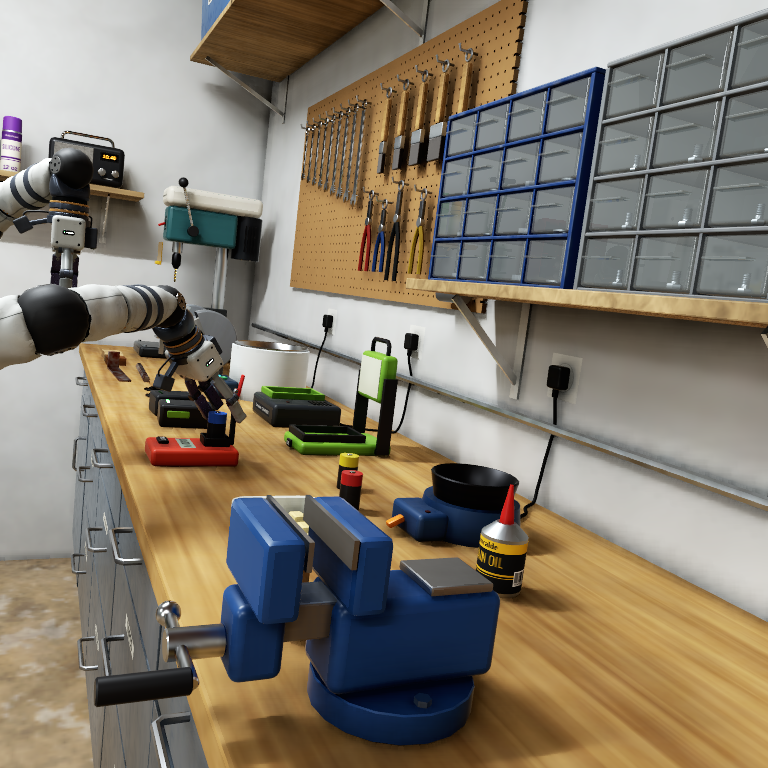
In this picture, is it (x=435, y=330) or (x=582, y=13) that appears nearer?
(x=582, y=13)

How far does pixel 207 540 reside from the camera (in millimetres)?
920

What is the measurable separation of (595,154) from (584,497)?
54.0 cm

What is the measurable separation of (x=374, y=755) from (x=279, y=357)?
4.948ft

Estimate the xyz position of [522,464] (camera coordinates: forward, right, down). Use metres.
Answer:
(1.337, 0.256, 0.149)

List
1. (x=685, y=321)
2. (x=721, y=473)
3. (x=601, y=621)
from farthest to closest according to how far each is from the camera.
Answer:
1. (x=685, y=321)
2. (x=721, y=473)
3. (x=601, y=621)

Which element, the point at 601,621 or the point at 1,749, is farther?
the point at 1,749

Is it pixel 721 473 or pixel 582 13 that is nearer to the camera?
pixel 721 473

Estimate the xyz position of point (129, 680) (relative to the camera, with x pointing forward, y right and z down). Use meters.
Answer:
(0.463, -0.163, 0.190)

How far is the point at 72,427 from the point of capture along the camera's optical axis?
2928mm

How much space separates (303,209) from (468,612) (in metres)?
2.133

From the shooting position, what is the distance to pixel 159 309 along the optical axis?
3.551 feet

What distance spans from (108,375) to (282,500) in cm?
130.7

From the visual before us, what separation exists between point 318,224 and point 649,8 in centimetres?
142.2

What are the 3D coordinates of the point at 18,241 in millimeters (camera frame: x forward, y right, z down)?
(2741, -1385, -540)

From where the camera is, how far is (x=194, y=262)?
302.2 centimetres

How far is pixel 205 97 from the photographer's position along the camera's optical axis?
2935 mm

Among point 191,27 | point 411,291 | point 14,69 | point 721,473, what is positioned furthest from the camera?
point 191,27

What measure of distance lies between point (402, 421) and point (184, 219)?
4.619 feet

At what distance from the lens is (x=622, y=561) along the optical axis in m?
1.031

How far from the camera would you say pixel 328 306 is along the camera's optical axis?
2296mm

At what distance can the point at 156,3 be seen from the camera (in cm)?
280.5

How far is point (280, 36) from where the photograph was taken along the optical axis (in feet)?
7.820
